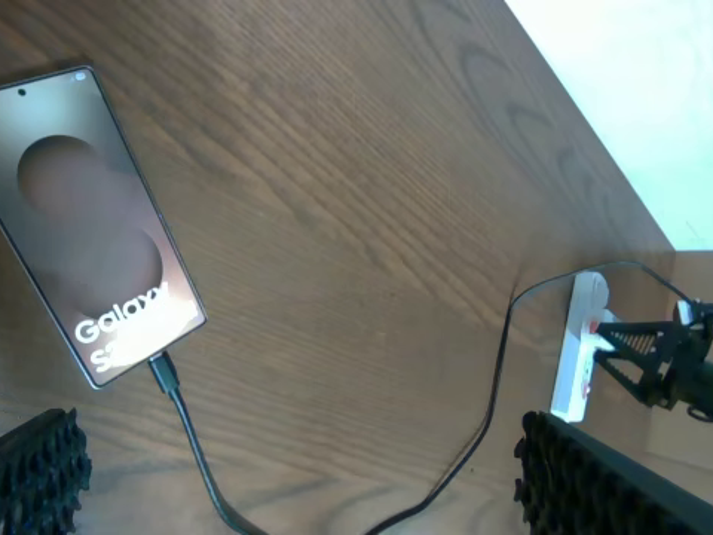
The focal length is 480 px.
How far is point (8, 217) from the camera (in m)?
0.237
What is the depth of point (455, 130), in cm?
48.9
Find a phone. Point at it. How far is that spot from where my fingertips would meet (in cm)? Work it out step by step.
Where the fingertips would meet: pixel (307, 439), depth ≈ 9.5 cm
Phone: pixel (34, 134), depth ≈ 24.2 cm
Forward = object depth - fingertip depth = 24.2 - 9.5 = 14.7 cm
Right of the fingertips ≈ -13.9 cm
Down from the fingertips ≈ -10.1 cm
Straight-line distance = sqrt(forward^2 + right^2 + down^2) = sqrt(14.7^2 + (-13.9)^2 + (-10.1)^2) = 22.6 cm
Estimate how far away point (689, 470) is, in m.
0.905
